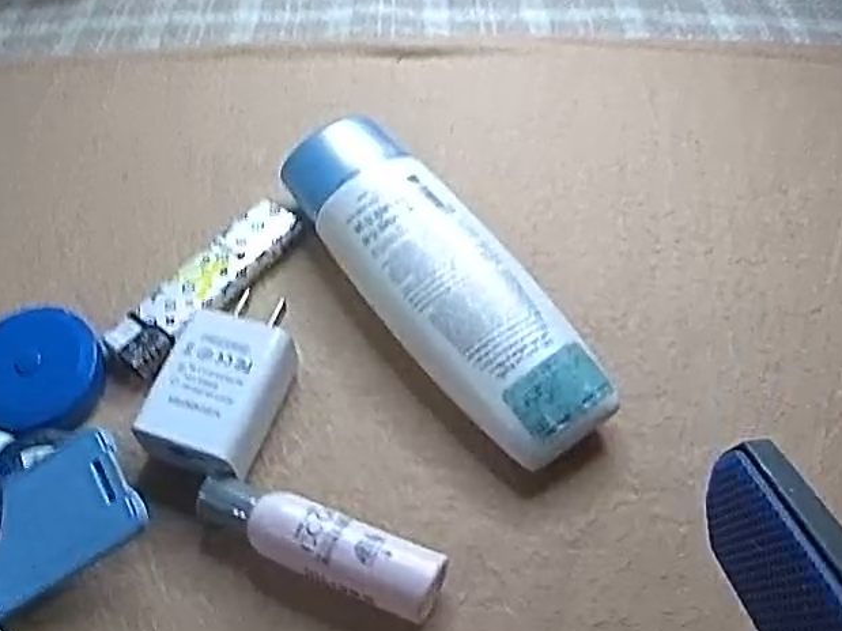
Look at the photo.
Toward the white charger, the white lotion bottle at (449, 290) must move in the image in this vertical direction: down.
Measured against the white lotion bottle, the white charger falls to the left in the image.
